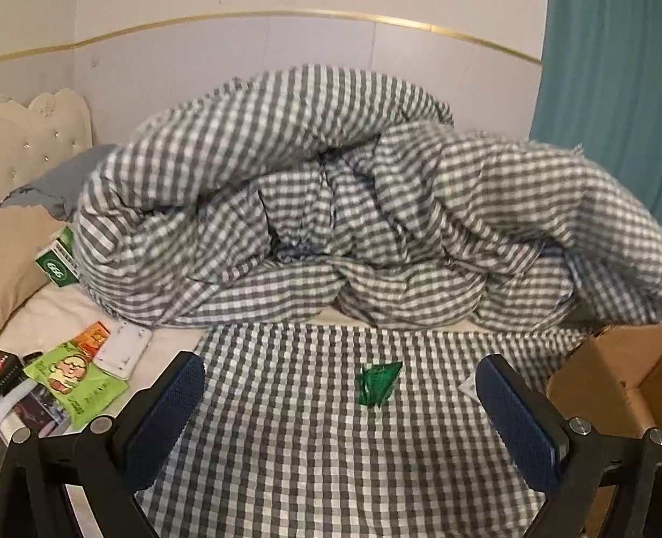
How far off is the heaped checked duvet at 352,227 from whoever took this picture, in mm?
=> 484mm
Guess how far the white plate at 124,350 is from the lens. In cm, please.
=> 41.3cm
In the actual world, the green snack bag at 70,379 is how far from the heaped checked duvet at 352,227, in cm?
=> 46.2cm
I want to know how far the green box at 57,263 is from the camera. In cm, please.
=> 49.2cm
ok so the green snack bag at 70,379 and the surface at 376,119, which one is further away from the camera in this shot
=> the surface at 376,119
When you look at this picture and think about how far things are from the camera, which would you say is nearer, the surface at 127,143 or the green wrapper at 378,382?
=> the surface at 127,143
